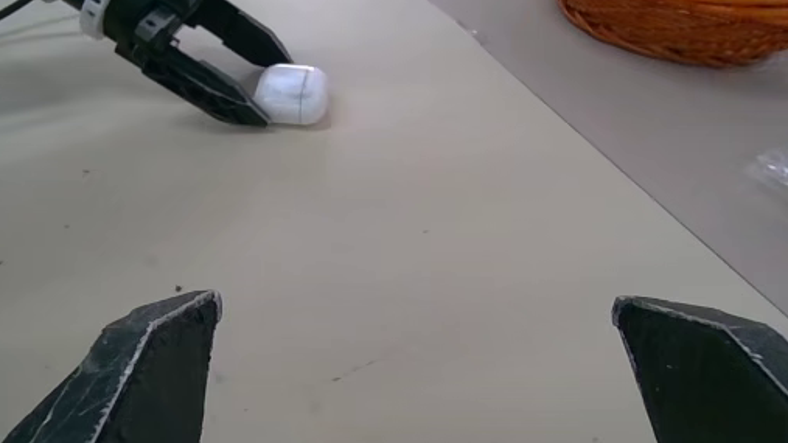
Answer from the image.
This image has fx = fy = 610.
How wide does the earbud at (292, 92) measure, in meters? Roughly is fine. It's about 0.04 m across.
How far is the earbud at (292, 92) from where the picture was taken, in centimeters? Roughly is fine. Estimated at 37 cm.
